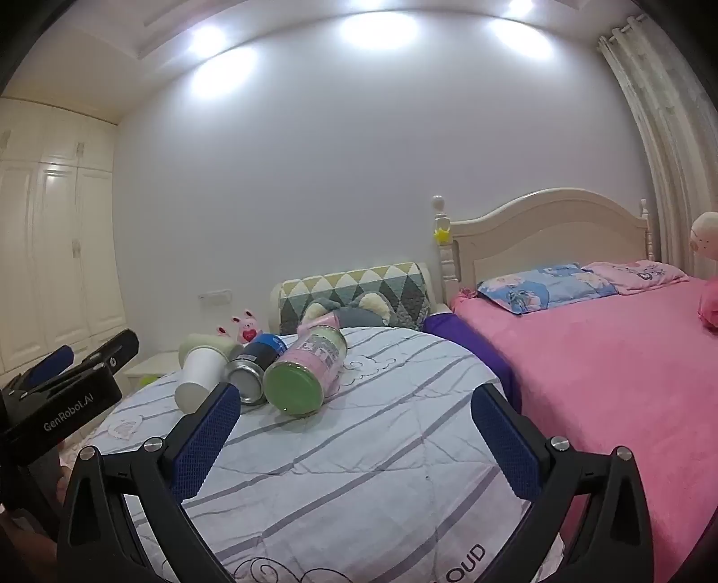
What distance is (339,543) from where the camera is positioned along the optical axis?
0.372 ft

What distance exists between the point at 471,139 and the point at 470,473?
1.501 metres

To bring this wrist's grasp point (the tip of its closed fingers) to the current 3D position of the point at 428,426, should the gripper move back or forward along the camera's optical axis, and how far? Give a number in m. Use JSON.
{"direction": "forward", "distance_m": 0.084}

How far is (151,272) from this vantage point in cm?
149.0

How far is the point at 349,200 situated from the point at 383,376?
1131 mm

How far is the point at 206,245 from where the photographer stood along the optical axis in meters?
1.412

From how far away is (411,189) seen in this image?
1.247m

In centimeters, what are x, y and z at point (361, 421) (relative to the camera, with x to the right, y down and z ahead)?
(0.6, 10.6, 24.2)

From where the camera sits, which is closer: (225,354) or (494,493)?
(494,493)

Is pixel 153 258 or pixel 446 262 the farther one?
pixel 153 258

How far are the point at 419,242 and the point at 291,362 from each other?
115.6 cm

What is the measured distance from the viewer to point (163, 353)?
1577mm

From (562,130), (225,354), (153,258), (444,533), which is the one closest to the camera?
(444,533)

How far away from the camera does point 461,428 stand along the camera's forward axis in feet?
0.655

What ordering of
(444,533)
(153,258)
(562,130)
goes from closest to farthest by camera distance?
(444,533), (562,130), (153,258)

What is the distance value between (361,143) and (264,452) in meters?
1.393

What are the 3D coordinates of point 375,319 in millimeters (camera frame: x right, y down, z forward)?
(79, 49, 1050)

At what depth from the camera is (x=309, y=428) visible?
0.245 metres

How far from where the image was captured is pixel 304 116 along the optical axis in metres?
1.216

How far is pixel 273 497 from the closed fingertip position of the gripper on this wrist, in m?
0.116

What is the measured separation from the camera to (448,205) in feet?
4.072

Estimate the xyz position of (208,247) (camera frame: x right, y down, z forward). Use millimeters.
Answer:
(-844, -341, 1414)

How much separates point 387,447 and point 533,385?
1.568 ft

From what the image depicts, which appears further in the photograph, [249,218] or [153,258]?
[153,258]

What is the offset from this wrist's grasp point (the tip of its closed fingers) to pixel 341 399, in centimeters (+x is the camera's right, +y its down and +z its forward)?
(-1.6, 6.5, 16.4)

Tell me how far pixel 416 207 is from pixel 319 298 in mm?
637

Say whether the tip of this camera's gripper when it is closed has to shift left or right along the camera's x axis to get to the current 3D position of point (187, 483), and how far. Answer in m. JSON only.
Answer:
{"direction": "left", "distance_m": 0.051}
